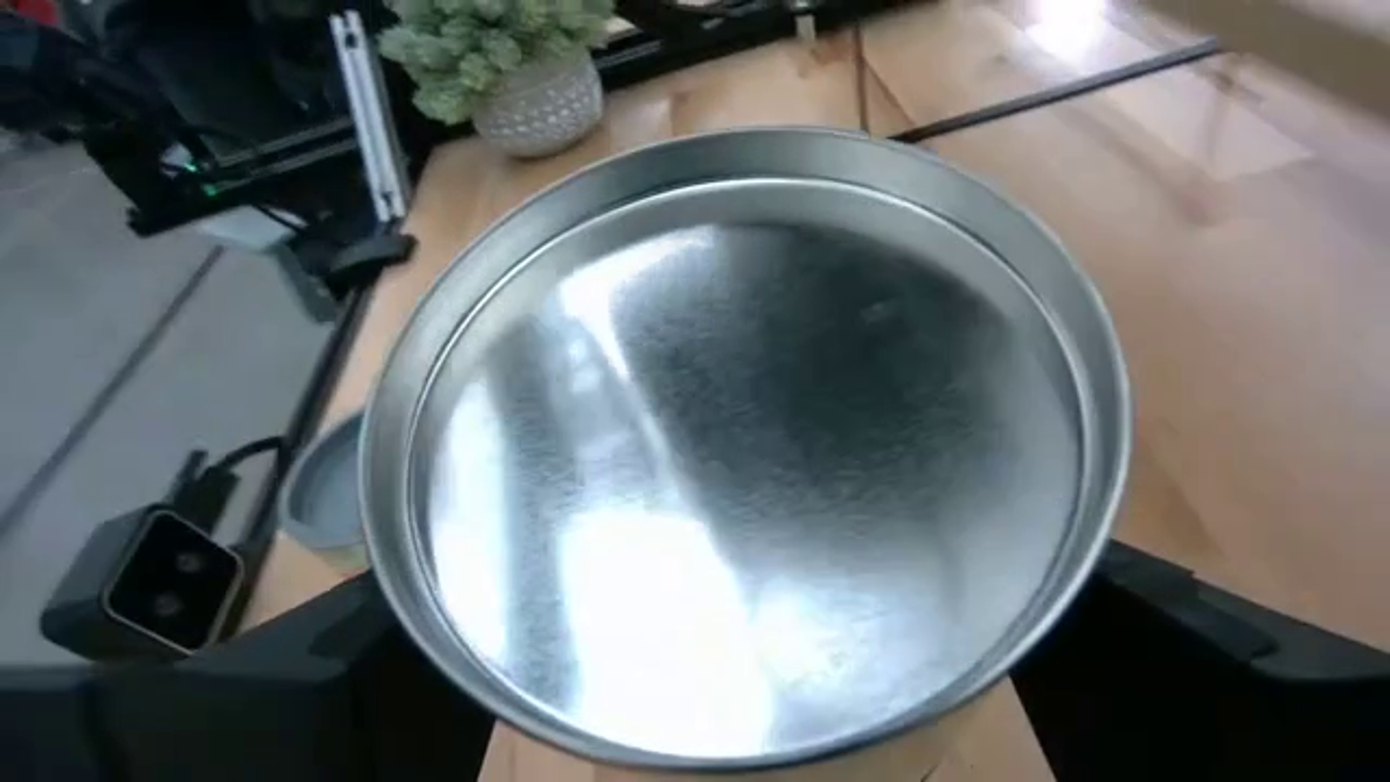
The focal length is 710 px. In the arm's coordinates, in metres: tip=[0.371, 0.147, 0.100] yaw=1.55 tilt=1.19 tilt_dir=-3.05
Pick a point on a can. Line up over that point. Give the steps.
Can: at (739, 437)
Where the gripper would land: (757, 516)
Offset right in the picture ≈ 0.001 m
Offset up in the picture ≈ 0.000 m
Picture right, in the arm's axes = (cos(yaw), sin(yaw)) = (cos(1.55), sin(1.55)) = (0.021, 1.000)
Picture up, in the arm's axes = (-sin(yaw), cos(yaw)) = (-1.000, 0.021)
Move = offset right × picture right + offset up × picture up = 0.001 × (0.021, 1.000) + 0.000 × (-1.000, 0.021) = (0.000, 0.001) m
Goal = tip + move = (0.371, 0.147) + (0.000, 0.001) = (0.371, 0.148) m
Distance to move = √(0.000² + 0.001²) = 0.001 m
Already lined up (within 0.02 m)? 0.001 < 0.02, so yes
